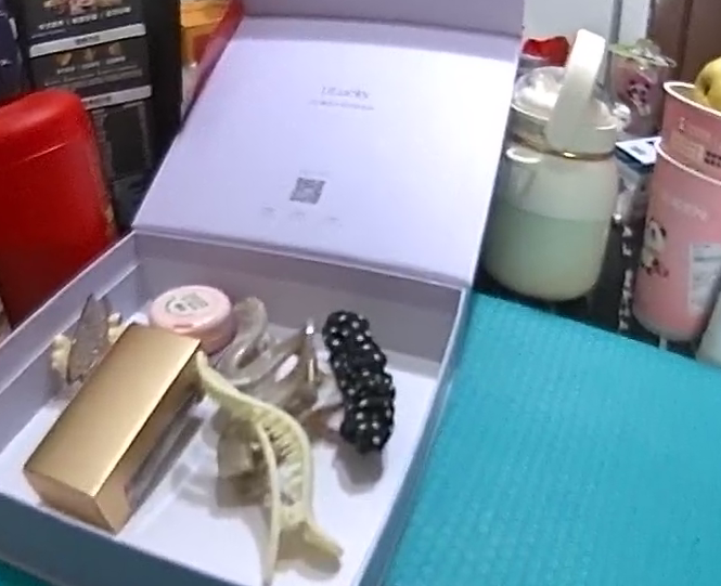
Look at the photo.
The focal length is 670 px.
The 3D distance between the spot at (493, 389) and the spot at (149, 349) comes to 19.7 cm.
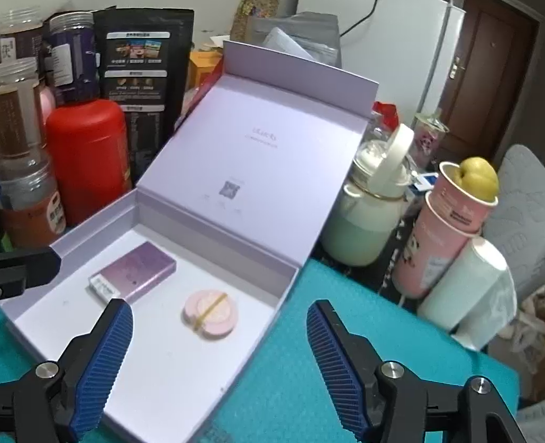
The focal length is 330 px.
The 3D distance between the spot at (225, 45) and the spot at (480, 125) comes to 370.2 cm.
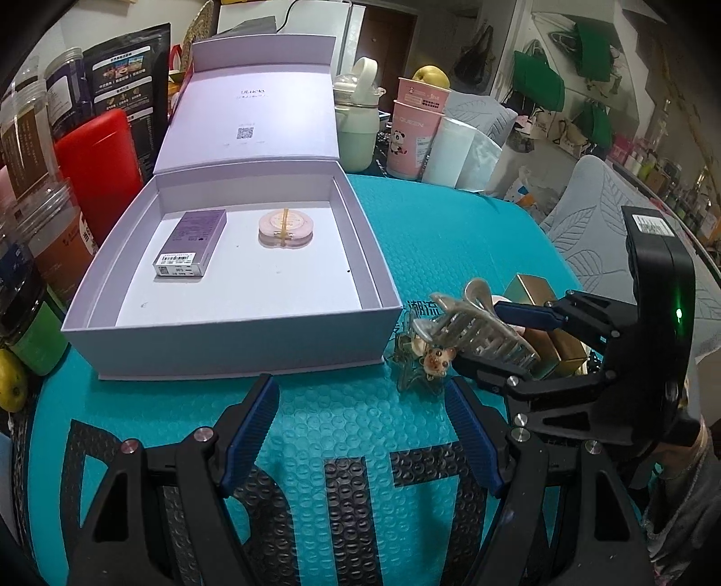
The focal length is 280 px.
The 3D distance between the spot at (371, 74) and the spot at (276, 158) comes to 18.7 cm.
